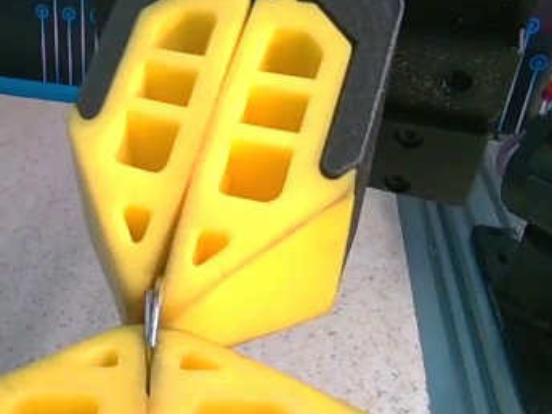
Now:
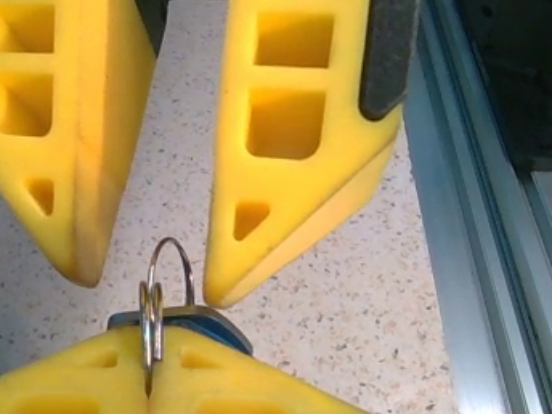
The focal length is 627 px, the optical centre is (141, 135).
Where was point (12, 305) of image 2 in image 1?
out of view
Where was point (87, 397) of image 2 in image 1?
on the gripper
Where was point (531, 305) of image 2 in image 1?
out of view
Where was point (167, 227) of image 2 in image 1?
out of view
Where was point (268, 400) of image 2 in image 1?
on the gripper
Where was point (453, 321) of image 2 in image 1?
out of view
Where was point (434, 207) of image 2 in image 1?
out of view
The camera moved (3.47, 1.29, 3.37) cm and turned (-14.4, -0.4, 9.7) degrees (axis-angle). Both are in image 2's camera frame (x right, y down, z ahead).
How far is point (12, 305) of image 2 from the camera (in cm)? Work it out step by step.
In image 1: out of view, so can't triangulate
Depth by eye ~ 33.3 cm
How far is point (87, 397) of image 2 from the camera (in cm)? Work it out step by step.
In image 1: it moves with the camera, so can't triangulate
Depth by eye ~ 7.1 cm
